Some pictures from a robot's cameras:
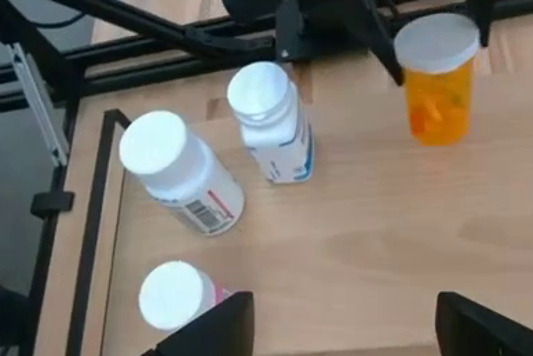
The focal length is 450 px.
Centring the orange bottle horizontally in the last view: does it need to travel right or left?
left
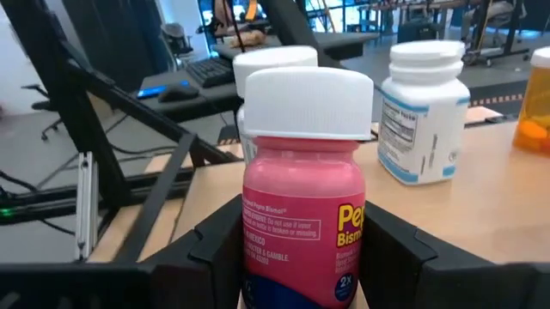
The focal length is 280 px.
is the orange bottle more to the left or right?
right
